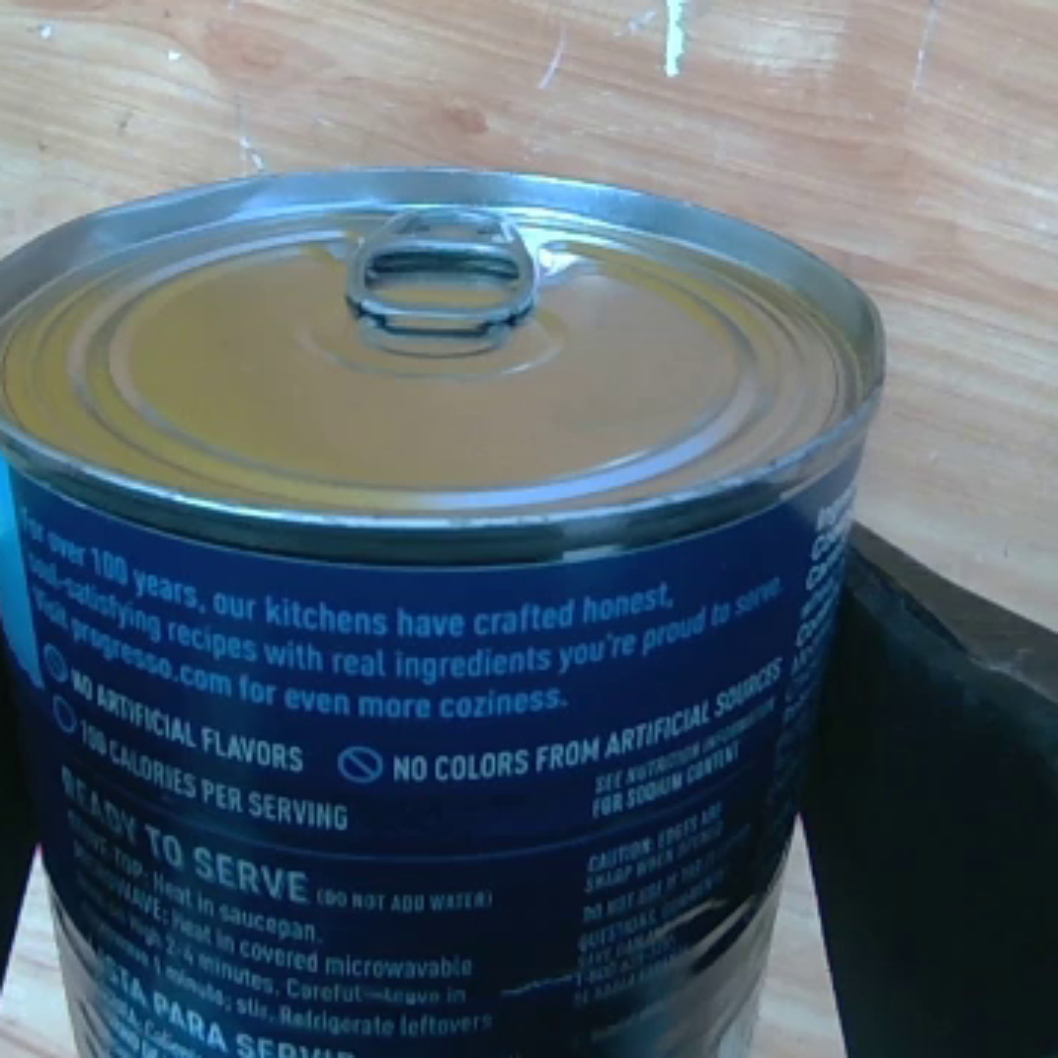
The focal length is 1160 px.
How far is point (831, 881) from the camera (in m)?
0.12
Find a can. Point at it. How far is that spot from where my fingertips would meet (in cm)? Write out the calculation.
Where the fingertips would meet: pixel (430, 517), depth ≈ 14.9 cm
Can: pixel (419, 493), depth ≈ 8.4 cm
Ahead = object depth − fingertip depth = 8.4 − 14.9 = -6.5 cm
Right of the fingertips ≈ 0.2 cm
Down from the fingertips ≈ -1.0 cm
Distance = √(ahead² + right² + down²) = √((-6.5)² + 0.2² + (-1.0)²) = 6.6 cm
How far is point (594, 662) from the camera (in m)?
0.08
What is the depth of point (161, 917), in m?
0.09
